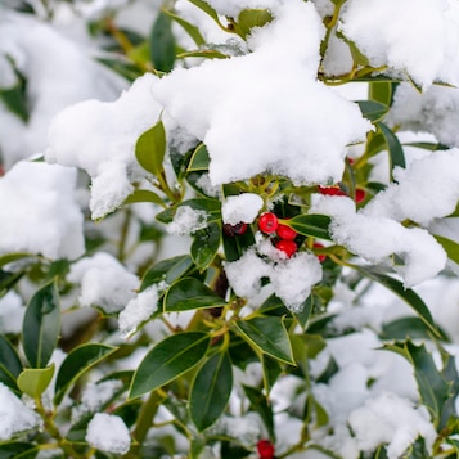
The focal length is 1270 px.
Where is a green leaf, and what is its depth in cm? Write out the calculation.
Position in the image: (41, 325)
Endpoints: (35, 368), (49, 282)
Apparent span = √((49 - 35)² + (368 - 282)²) = 87 px
Actual span ≈ 5.5 cm
Distance = focal length × actual span / apparent span = 1270 × 5.5 / 87 = 80.3 cm
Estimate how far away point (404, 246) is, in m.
0.684
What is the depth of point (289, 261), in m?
0.697
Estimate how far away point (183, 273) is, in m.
0.716
